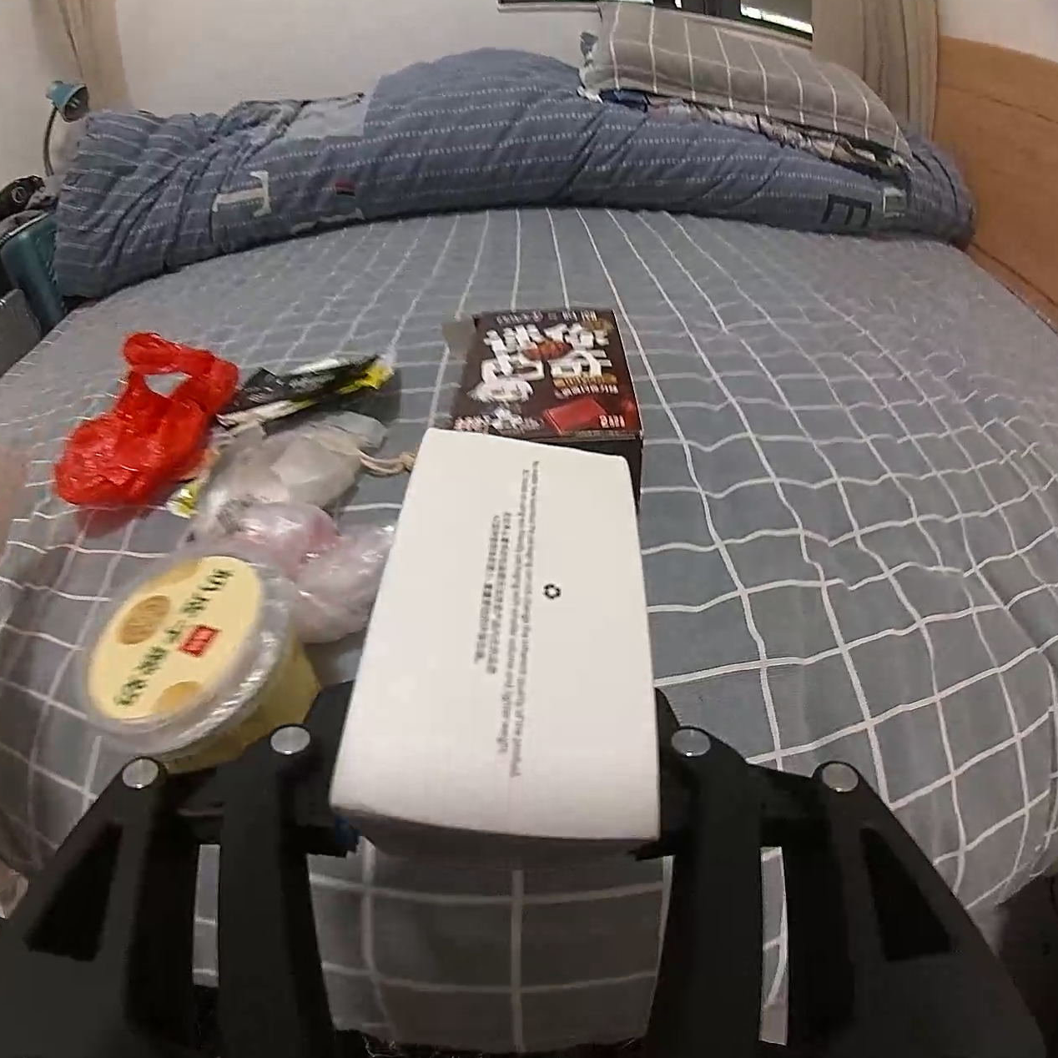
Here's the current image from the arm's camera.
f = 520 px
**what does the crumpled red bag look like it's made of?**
thin plastic

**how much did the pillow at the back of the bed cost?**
can't tell from the photo

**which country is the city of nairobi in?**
kenya

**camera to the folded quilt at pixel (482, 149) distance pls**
26.9 inches

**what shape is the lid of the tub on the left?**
round

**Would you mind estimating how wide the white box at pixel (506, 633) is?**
1.9 inches

